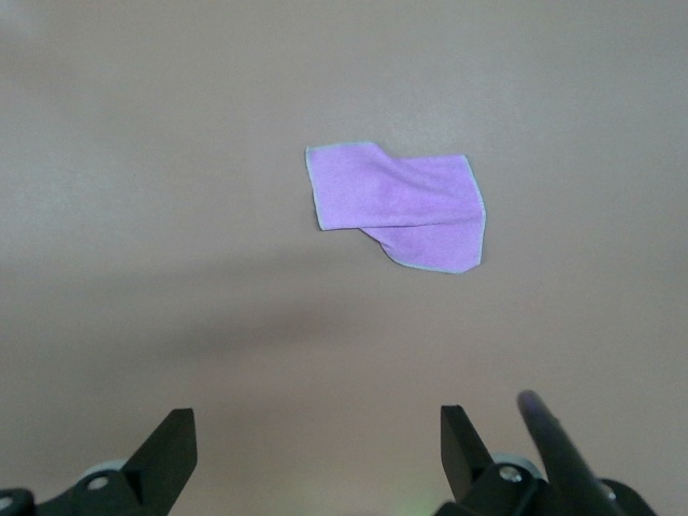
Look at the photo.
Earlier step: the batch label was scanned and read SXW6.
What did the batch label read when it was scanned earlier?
SXW6
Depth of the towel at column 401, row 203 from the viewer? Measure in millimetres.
Looks like 595 millimeters.
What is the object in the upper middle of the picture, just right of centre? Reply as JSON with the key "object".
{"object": "purple cloth"}
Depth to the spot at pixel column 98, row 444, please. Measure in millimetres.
661 millimeters.
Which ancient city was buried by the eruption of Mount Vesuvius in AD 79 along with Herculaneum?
Pompeii
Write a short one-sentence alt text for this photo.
A crookedly folded purple cloth with a pale blue-green edge lies on a plain surface in front of black gripper parts.
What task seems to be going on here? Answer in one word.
Folding
